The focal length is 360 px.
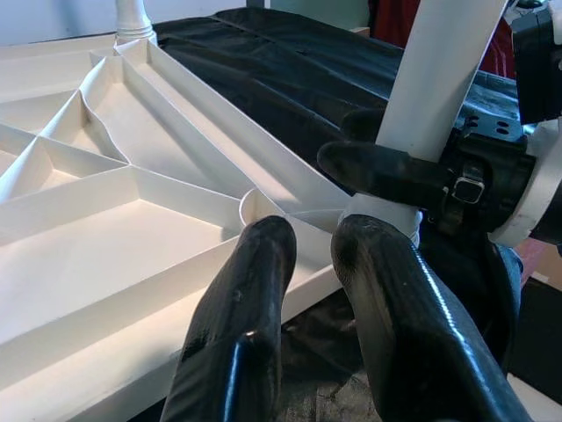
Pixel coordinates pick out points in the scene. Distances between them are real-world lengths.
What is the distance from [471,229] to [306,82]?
36.0cm

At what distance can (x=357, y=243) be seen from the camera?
0.263 feet

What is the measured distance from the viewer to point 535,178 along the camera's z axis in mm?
155

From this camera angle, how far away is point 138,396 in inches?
5.75

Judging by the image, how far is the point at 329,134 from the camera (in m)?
0.376

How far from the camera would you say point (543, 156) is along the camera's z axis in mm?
153

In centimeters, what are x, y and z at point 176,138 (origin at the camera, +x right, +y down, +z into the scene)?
(-10.3, -6.9, 34.3)

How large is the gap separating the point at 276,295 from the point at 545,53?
155 mm

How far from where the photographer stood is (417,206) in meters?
0.180

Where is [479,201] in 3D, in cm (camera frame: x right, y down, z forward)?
(9.3, -0.4, 16.8)

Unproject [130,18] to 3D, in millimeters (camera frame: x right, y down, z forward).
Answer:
(-184, -231, 429)

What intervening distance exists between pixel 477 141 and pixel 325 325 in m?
0.120

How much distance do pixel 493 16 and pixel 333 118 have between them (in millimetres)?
261

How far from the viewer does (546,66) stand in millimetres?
146

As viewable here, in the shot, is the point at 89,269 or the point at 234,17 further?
the point at 234,17

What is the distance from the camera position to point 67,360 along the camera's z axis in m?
0.167

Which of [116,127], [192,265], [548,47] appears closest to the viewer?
[548,47]

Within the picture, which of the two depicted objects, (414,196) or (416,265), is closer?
(416,265)

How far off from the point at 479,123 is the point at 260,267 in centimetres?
15.6

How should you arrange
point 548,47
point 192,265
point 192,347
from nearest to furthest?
1. point 192,347
2. point 548,47
3. point 192,265

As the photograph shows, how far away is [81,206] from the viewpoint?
0.779 feet

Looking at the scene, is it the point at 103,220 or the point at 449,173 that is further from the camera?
the point at 103,220

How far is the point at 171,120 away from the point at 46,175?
0.125 meters
